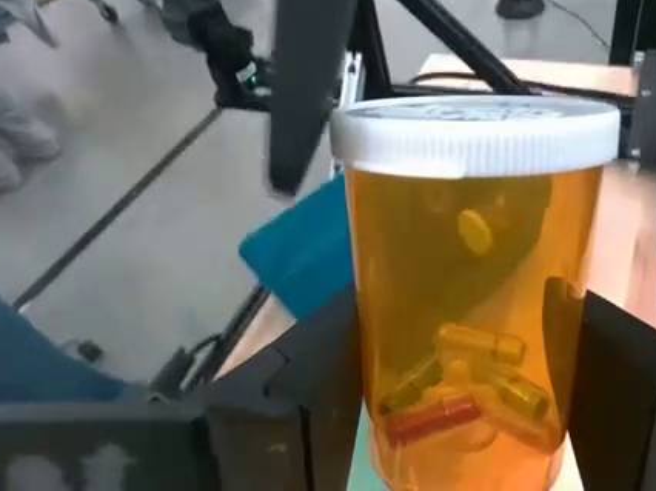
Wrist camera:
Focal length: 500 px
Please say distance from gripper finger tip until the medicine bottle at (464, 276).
Around 3.5 centimetres to the medicine bottle at (464, 276).
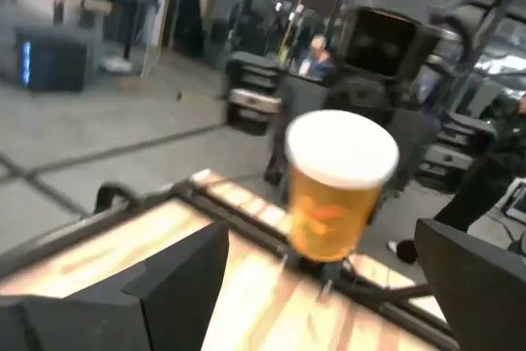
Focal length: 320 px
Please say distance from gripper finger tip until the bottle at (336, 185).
Around 2.2 centimetres to the bottle at (336, 185).
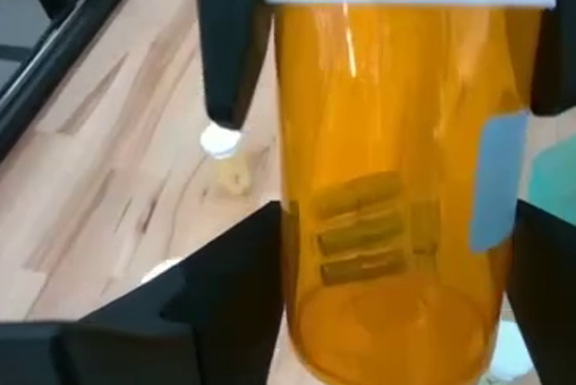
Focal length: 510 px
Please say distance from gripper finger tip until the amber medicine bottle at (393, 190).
Around 3.6 centimetres to the amber medicine bottle at (393, 190).
